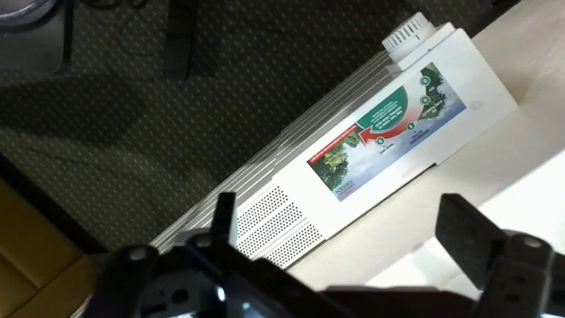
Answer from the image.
Question: I'm trying to figure out if the point at <265, 63> or the radiator @ <295, 197> is closer to the camera. Which?
Answer: radiator @ <295, 197>

Question: What depth would a depth sensor at the camera report for the point at <123, 22> in mm?
Answer: 1071

Question: Roughly how far is the point at <510, 74> from the radiator @ <295, 197> in the actual scene in mm?
Answer: 377

Question: I'm wondering how far the point at <133, 313> is from the point at <356, 62>. I need it in mm.
Answer: 1087

Question: Which object, the point at <510, 74> or the point at <356, 62>, has more distance to the camera?
Answer: point at <356, 62>

